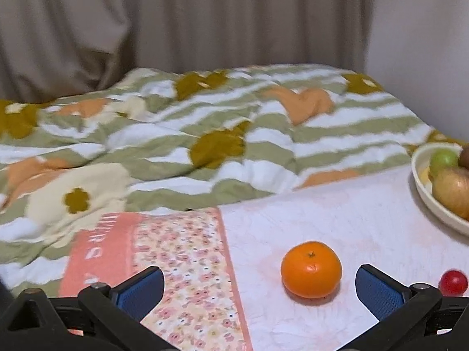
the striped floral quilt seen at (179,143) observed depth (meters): 0.787
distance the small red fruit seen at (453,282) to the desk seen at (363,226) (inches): 5.1
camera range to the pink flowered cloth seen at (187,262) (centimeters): 32.0
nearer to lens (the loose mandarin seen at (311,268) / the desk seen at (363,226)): loose mandarin
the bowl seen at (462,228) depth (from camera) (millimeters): 319
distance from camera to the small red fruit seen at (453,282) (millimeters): 267
